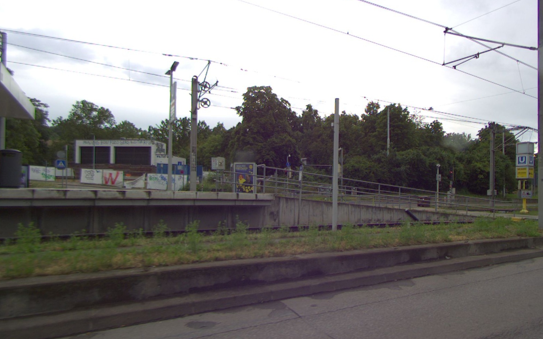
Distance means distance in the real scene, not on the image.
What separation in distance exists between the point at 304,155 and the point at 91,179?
29.6 m

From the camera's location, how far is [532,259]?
6.77 metres

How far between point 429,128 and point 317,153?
23424mm

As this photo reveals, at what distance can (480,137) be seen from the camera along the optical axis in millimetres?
71350

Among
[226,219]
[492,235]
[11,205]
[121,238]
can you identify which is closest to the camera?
[121,238]

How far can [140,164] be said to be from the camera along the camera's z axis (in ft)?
206

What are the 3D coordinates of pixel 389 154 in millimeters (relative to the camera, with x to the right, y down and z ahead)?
(13748, -1629, 38988)

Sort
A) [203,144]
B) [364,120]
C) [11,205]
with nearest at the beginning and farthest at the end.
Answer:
1. [11,205]
2. [364,120]
3. [203,144]

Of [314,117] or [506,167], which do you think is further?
[314,117]

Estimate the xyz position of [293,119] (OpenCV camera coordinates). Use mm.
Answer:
(4056, -8848, 63161)

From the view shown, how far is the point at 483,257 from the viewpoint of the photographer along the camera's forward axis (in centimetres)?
656

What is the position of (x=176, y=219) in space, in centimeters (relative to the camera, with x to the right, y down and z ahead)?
(-271, 140, 1008)

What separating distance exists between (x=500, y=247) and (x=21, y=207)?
11127 millimetres

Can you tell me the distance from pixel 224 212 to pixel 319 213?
3572 millimetres

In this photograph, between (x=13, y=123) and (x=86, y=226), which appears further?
(x=13, y=123)

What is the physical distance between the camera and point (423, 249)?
6.29 m

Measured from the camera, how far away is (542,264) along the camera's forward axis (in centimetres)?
635

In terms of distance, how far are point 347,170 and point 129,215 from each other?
31563 mm

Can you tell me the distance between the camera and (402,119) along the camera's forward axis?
50.1m

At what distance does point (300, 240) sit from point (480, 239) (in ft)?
14.0

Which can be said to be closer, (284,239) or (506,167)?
(284,239)

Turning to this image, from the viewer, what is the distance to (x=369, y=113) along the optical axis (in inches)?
2480

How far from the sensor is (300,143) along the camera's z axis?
56939 millimetres
